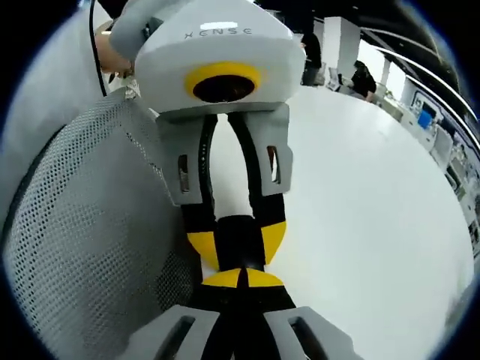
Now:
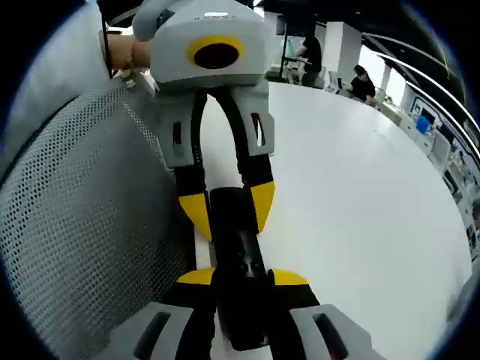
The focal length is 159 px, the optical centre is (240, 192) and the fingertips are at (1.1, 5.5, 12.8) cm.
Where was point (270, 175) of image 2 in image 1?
[283, 215]
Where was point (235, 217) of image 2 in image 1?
[242, 247]
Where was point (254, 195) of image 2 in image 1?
[264, 235]
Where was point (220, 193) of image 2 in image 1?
[229, 221]
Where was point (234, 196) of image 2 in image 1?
[243, 226]
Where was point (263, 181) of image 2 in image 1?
[275, 222]
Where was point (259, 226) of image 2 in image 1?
[266, 256]
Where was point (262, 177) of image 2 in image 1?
[274, 217]
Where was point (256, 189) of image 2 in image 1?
[267, 229]
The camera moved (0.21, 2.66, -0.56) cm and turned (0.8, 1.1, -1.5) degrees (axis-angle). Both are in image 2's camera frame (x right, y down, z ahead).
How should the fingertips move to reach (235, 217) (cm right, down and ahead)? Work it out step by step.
Match in image 1: (242, 247)
Lens distortion: small
Corrected for the turn = (242, 247) rotated by (-0.8, -1.1, 1.5) degrees = (237, 249)
Shift in y = 249 − 217 = 32 px
Pixels from centre = 249 − 192 = 57 px
Depth = (focal length × move down − pixels from centre × move ahead) / shift = (159 × 2.66 − 57 × (-0.56)) / 32 = (422.94 − (-31.92)) / 32 = 454.86 / 32 = 14.2 cm
Right of the camera = (x − centre x) × depth / focal length = (235 − 240) × 14.2 / 159 = -0.4 cm
Down from the camera = (y − centre y) × depth / focal length = (217 − 192) × 14.2 / 159 = 2.2 cm
From the fingertips = (right, down, depth) − fingertips = (-0.4, 2.2, 14.2) − (1.1, 5.5, 12.8) = (-1.5, -3.3, 1.4) cm
Is that point where the fingertips would close? no
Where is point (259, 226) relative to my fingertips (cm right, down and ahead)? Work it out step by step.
Match in image 1: (266, 256)
Lens distortion: too large to triangulate
Depth by eye ≈ 14.7 cm
Right of the camera = (x − centre x) × depth / focal length = (259 − 240) × 14.7 / 159 = 1.8 cm
Down from the camera = (y − centre y) × depth / focal length = (226 − 192) × 14.7 / 159 = 3.1 cm
From the fingertips = (right, down, depth) − fingertips = (1.8, 3.1, 14.7) − (1.1, 5.5, 12.8) = (0.7, -2.4, 1.9) cm
Is that point where the fingertips would close? no
